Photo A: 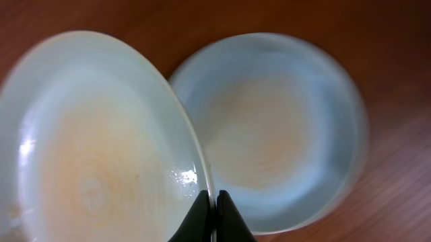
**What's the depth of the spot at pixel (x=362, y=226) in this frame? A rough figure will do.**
about 197 mm

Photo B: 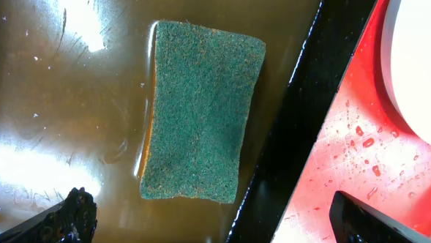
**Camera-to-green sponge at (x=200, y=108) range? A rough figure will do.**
about 140 mm

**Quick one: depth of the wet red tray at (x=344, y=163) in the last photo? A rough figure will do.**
about 176 mm

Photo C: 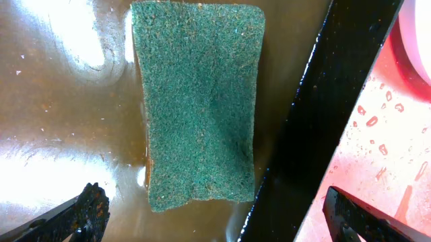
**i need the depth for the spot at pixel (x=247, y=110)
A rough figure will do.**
about 121 mm

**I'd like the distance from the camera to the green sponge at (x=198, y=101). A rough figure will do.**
about 119 mm

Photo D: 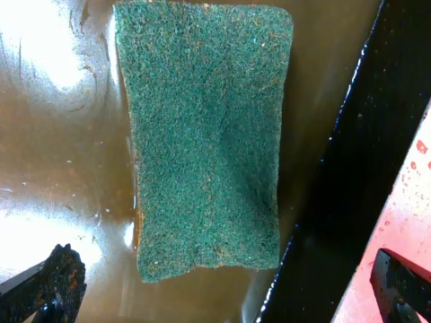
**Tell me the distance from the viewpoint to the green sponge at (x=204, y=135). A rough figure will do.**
about 119 mm

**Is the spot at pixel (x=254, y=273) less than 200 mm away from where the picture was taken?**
yes

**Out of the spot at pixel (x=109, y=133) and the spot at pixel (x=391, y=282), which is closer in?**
the spot at pixel (x=391, y=282)

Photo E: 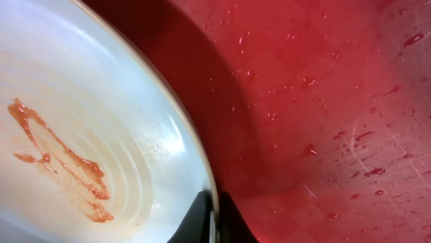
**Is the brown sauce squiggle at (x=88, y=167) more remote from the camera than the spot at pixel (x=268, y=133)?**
yes

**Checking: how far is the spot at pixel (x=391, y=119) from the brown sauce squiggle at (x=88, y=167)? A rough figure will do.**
about 122 mm

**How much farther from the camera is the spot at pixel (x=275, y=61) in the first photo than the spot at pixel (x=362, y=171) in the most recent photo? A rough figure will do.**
141 mm

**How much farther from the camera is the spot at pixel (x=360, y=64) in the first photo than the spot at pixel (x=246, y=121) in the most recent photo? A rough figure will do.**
135 mm

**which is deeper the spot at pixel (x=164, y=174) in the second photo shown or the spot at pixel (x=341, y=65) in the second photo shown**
the spot at pixel (x=164, y=174) in the second photo shown

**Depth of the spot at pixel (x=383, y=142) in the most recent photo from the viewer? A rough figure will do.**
about 74 mm

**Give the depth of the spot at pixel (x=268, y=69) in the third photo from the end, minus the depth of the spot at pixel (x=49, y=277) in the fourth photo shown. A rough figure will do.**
42 mm

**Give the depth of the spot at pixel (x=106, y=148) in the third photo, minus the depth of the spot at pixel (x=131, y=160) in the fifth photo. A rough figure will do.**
25 mm

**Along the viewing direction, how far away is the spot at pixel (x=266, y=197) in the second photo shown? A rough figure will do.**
about 147 mm

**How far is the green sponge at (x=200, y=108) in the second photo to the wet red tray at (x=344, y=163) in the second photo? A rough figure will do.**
about 116 mm

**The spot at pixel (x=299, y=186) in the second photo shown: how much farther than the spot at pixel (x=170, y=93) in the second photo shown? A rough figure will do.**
about 38 mm

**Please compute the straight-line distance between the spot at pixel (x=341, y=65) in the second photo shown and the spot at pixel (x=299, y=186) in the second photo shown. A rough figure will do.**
about 92 mm

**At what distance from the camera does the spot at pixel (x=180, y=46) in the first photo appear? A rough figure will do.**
about 240 mm

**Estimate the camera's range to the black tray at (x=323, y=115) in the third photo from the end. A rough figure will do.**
about 106 mm

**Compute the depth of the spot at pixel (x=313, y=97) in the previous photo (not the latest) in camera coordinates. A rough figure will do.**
about 123 mm

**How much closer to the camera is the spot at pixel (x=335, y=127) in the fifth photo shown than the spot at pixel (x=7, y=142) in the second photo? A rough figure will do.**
59 mm

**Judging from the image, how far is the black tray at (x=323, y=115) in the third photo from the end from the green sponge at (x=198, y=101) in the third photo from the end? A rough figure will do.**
about 63 mm

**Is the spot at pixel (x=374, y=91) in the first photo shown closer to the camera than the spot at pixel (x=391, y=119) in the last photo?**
no

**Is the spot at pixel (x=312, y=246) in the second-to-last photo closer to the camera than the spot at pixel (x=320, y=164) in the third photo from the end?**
no

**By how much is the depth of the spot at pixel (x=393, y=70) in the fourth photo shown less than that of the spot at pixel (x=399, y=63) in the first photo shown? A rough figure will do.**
107 mm

